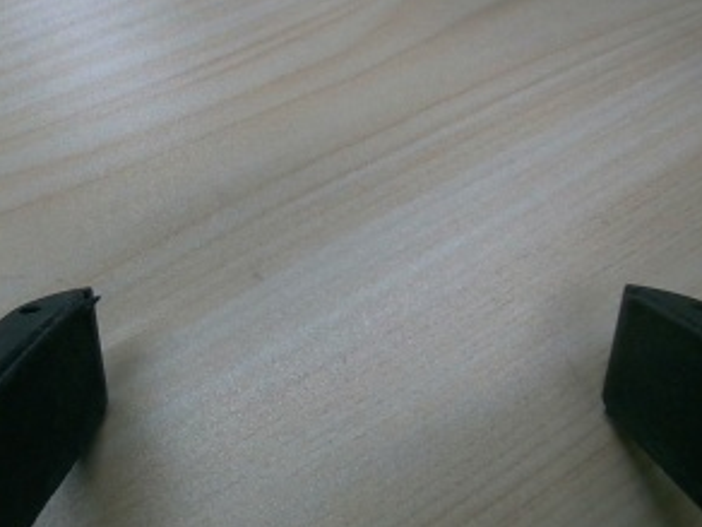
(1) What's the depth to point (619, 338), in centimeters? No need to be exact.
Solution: 8 centimeters
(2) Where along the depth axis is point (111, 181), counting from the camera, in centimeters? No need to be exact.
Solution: 12 centimeters
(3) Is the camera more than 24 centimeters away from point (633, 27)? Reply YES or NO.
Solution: NO
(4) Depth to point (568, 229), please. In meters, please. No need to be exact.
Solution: 0.12 meters
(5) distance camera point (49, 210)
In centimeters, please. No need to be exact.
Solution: 11 centimeters
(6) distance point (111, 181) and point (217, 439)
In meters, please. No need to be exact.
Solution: 0.06 meters
